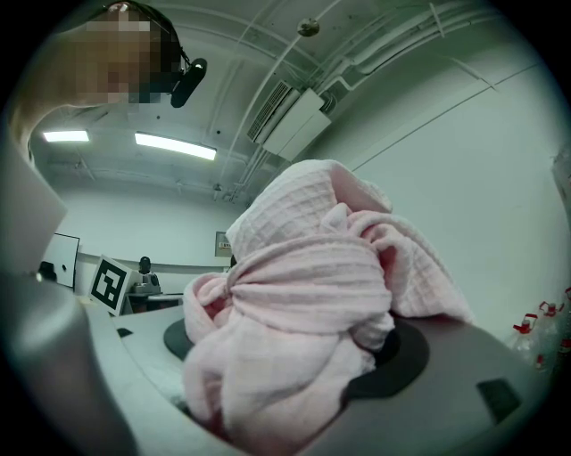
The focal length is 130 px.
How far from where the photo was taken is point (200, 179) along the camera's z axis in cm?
249.4

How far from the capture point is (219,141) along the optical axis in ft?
6.615

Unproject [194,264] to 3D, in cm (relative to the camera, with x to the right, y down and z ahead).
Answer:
(-187.1, 71.1, 231.3)

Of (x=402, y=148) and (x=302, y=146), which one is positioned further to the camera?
(x=302, y=146)

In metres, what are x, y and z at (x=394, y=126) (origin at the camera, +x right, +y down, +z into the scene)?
(1.092, -1.062, 0.969)

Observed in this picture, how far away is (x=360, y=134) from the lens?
1301 mm

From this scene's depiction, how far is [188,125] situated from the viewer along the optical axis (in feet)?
5.153

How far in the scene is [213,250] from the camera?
8.638 feet

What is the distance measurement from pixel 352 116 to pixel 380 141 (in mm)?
663

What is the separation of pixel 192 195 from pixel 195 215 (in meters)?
0.505

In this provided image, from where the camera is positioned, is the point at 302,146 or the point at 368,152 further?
the point at 302,146

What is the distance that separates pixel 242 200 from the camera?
129.78 inches

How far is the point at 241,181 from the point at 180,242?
1778 mm

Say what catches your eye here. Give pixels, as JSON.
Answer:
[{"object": "pink cloth", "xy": [302, 275]}]

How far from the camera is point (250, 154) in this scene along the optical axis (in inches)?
89.98

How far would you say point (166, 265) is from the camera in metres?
1.989

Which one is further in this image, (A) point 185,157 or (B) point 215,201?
(B) point 215,201

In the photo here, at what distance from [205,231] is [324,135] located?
114.51 inches
